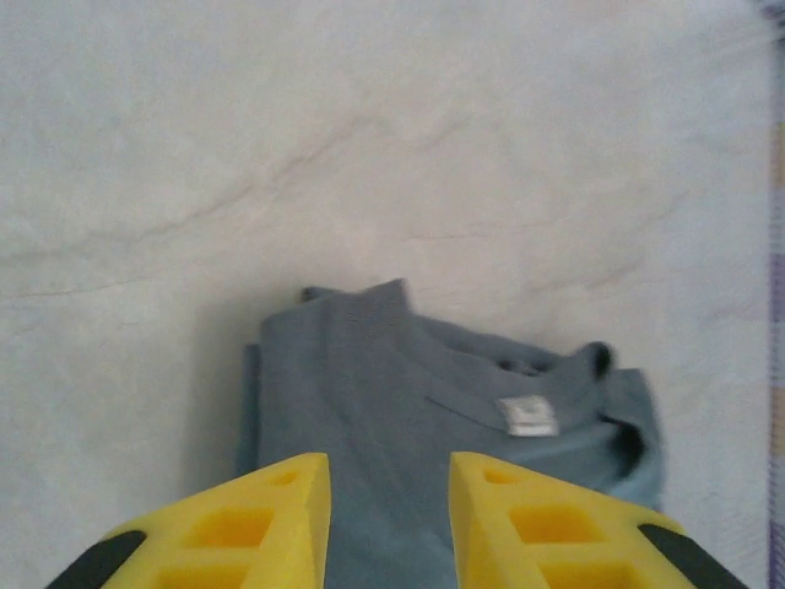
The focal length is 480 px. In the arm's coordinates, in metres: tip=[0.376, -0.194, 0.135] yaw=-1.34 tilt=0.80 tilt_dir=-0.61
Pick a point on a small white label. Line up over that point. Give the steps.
Small white label: pixel (528, 417)
Where the gripper would land: (204, 401)
Error right in the image ≈ 0.116 m
Error up in the image ≈ -0.012 m
Image right, in the arm's axes = (cos(yaw), sin(yaw)) = (cos(-1.34), sin(-1.34)) = (0.229, -0.973)
Image up, in the arm's axes = (-sin(yaw), cos(yaw)) = (0.973, 0.229)
Move = error right * image right + error up * image up = 0.116 * (0.229, -0.973) + (-0.012) * (0.973, 0.229) = (0.015, -0.116) m
Goal = tip + move = (0.376, -0.194) + (0.015, -0.116) = (0.391, -0.310) m
Length of the move = sqrt(0.015^2 + (-0.116)^2) = 0.117 m
Lined up before the move (within 0.02 m)? 0.117 >= 0.02, so no
